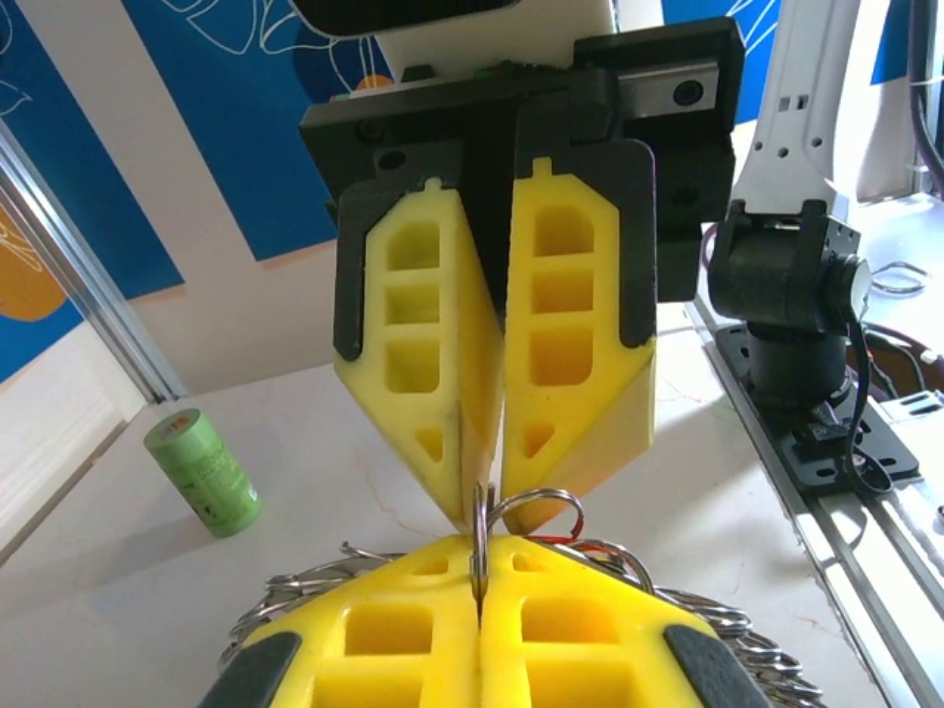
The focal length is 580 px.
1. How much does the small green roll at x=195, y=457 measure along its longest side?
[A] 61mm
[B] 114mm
[B] 114mm
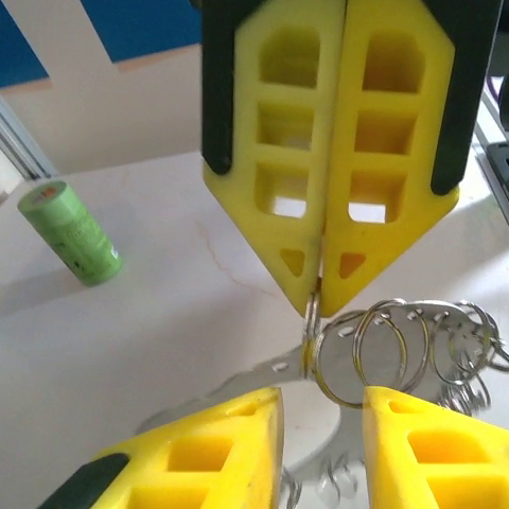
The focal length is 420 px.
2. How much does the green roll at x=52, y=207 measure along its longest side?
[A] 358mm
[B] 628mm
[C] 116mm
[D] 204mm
[C] 116mm
